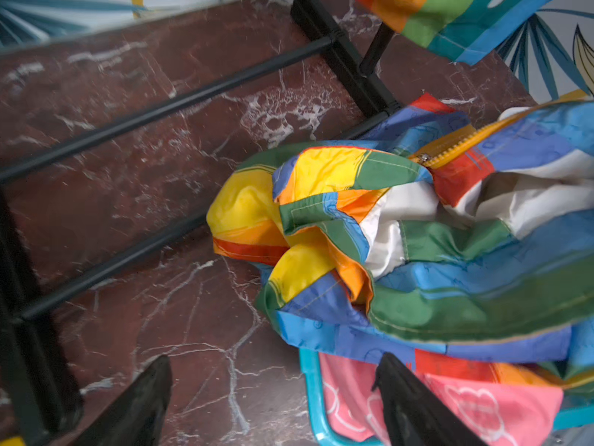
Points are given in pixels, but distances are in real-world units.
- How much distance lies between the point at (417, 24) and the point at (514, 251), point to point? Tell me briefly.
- Roughly 8.6 inches in a straight line.
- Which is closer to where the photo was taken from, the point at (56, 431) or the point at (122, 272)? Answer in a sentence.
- It looks like the point at (56, 431) is nearer.
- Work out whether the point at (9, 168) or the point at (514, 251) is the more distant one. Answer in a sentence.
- The point at (9, 168) sits farther back.
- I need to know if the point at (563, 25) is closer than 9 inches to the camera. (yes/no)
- no
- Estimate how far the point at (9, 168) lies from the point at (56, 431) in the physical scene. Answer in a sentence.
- It's about 10.8 inches.
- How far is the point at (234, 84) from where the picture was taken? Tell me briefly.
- 15.5 inches.
